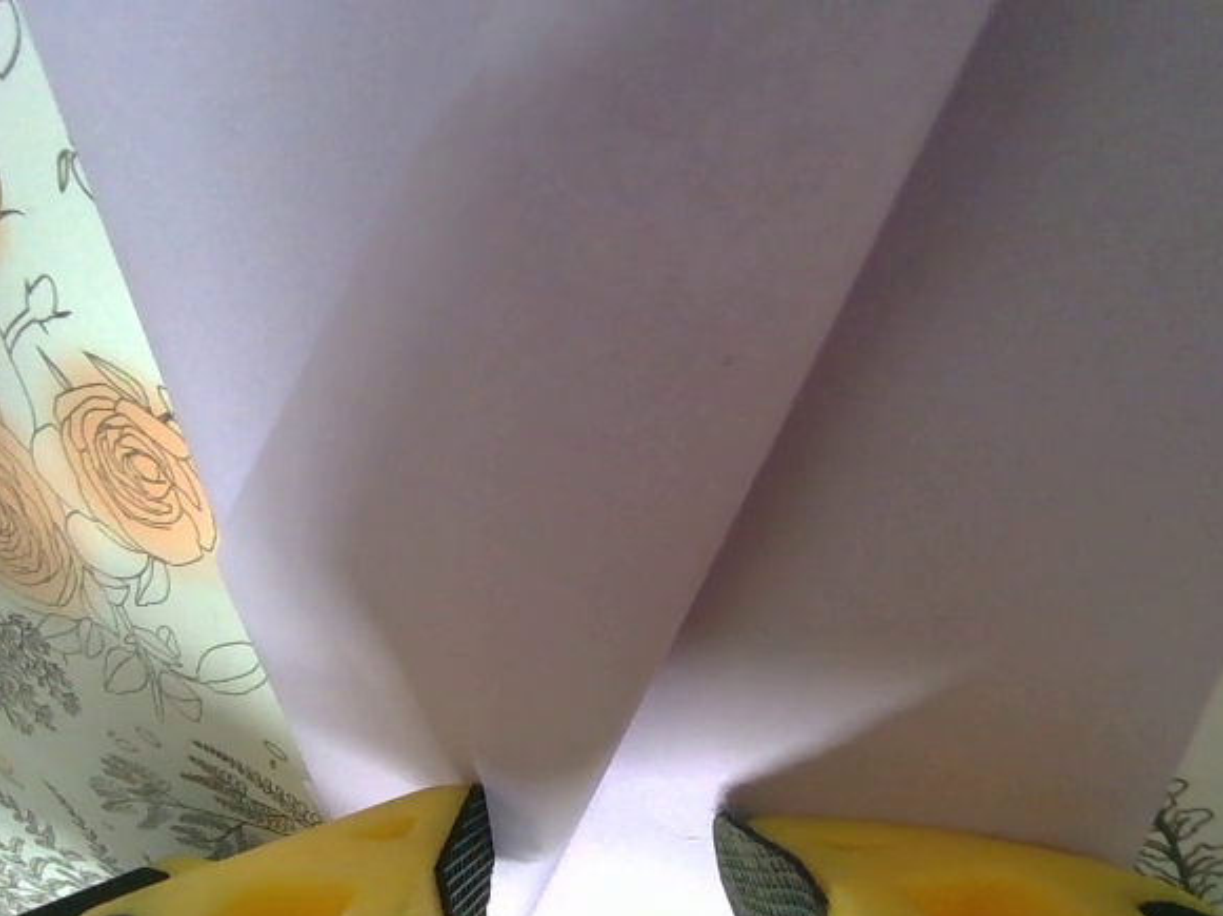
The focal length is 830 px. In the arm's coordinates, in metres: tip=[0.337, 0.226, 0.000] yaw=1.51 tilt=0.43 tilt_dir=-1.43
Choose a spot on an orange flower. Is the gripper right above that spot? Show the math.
Orange flower: pixel (127, 453)
Spot straight below the gripper: (637, 818)
Offset right in the image ≈ -0.070 m
Offset up in the image ≈ 0.033 m
Image right, in the arm's axes = (cos(yaw), sin(yaw)) = (cos(1.51), sin(1.51)) = (0.061, 0.998)
Image up, in the arm's axes = (-sin(yaw), cos(yaw)) = (-0.998, 0.061)
Move = offset right × image right + offset up × image up = -0.070 × (0.061, 0.998) + 0.033 × (-0.998, 0.061) = (-0.037, -0.068) m
Target = tip + move = (0.337, 0.226) + (-0.037, -0.068) = (0.300, 0.158) m
Distance to move = √((-0.037)² + (-0.068)²) = 0.077 m
Lined up (within 0.02 m)? 0.077 ≥ 0.02, so no
